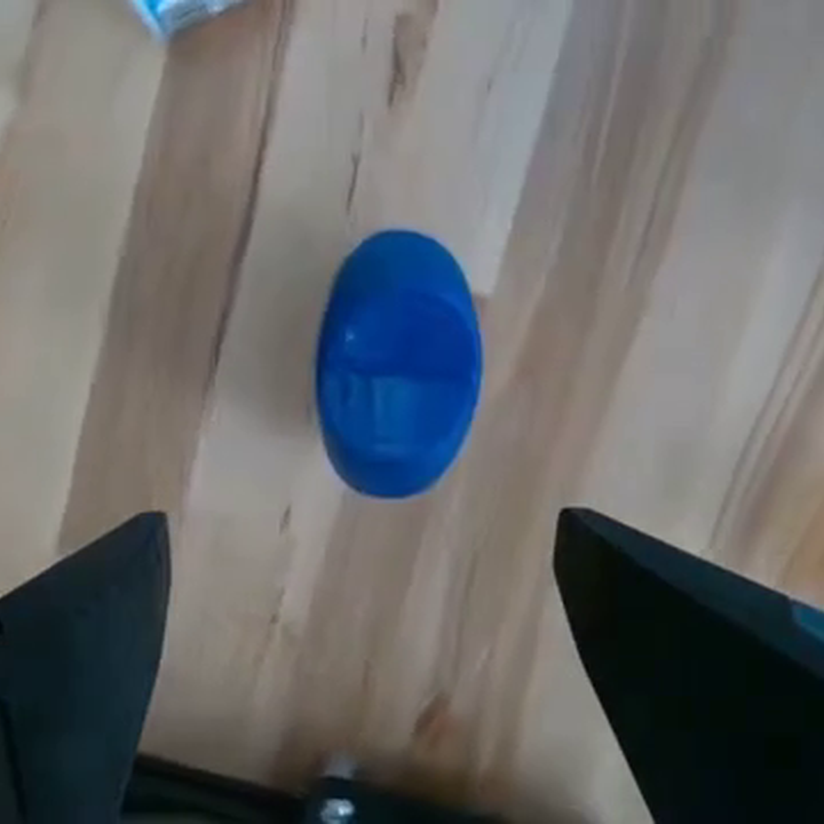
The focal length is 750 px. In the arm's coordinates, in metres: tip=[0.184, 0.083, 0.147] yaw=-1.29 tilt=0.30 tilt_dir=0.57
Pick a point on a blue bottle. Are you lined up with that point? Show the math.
Blue bottle: at (401, 362)
Where the gripper would land: (374, 466)
Error right in the picture ≈ 0.005 m
Error up in the picture ≈ 0.026 m
Picture right, in the arm's axes = (cos(yaw), sin(yaw)) = (cos(-1.29), sin(-1.29)) = (0.277, -0.961)
Picture up, in the arm's axes = (-sin(yaw), cos(yaw)) = (0.961, 0.277)
Move = error right × picture right + error up × picture up = 0.005 × (0.277, -0.961) + 0.026 × (0.961, 0.277) = (0.026, 0.002) m
Target = tip + move = (0.184, 0.083) + (0.026, 0.002) = (0.210, 0.085) m
Length of the move = √(0.026² + 0.002²) = 0.026 m
Lined up (within 0.02 m)? 0.026 ≥ 0.02, so no
